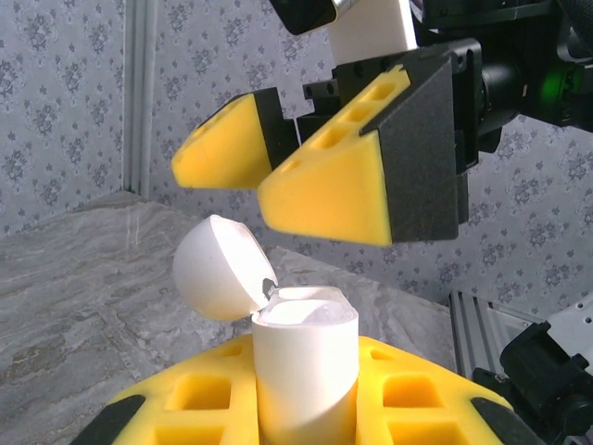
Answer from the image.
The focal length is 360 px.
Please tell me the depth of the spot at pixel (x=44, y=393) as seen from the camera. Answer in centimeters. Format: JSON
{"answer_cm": 36.1}

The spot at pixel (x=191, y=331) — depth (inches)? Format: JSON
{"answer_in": 18.8}

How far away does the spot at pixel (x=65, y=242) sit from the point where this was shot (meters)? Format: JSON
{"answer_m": 0.582}

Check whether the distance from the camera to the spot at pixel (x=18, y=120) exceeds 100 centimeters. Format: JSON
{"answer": false}

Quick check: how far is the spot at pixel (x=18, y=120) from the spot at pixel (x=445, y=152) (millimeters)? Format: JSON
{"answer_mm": 653}

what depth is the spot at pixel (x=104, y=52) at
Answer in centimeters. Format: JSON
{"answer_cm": 66.1}

